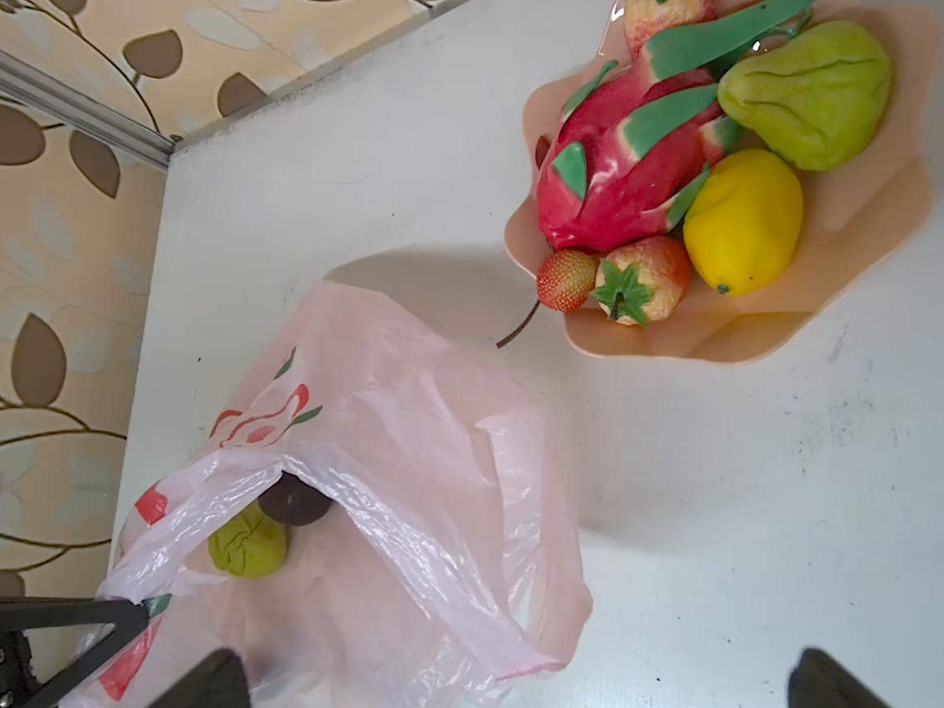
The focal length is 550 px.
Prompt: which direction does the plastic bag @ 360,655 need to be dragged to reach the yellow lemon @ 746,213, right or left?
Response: right

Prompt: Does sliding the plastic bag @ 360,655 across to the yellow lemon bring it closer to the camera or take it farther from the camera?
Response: closer

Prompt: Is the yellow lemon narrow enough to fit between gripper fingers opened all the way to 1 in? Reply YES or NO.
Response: NO

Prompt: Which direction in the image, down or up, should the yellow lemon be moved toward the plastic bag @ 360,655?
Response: down

